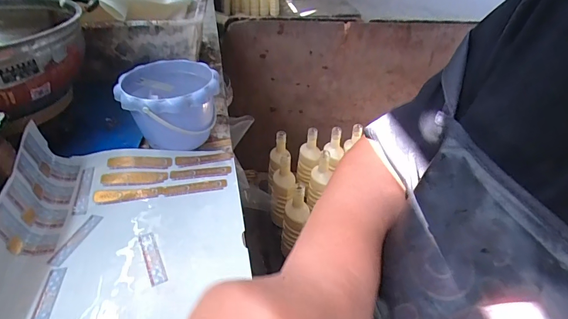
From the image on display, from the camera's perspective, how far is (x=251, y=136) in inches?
56.91

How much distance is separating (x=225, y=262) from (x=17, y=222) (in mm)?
252

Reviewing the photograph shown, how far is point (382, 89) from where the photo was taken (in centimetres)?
138.8

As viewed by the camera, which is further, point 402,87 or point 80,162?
point 402,87

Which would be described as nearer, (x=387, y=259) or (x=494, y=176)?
(x=494, y=176)

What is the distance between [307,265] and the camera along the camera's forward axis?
221 millimetres

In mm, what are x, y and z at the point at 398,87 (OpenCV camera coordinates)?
(436, -277, 1390)

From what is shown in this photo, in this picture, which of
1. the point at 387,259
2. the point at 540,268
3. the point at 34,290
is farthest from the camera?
the point at 34,290

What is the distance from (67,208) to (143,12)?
1.733ft

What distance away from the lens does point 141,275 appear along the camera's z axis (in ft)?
1.343

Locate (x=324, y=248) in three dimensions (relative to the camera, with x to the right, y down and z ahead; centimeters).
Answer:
(2.6, 5.7, 23.5)

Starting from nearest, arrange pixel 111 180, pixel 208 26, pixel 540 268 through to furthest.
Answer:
pixel 540 268 → pixel 111 180 → pixel 208 26

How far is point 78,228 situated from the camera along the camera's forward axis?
1.543ft

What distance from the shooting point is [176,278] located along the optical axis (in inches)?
15.93

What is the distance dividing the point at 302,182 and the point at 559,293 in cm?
110.8

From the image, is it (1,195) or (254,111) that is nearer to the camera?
(1,195)

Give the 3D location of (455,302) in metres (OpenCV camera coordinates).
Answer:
(0.090, 0.075, 0.191)

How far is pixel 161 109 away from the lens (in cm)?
51.1

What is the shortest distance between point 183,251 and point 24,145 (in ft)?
0.831

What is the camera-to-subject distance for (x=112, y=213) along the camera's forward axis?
1.625 ft

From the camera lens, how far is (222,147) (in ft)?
2.006

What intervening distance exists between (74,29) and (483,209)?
0.564m

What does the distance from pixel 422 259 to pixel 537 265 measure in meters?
0.059
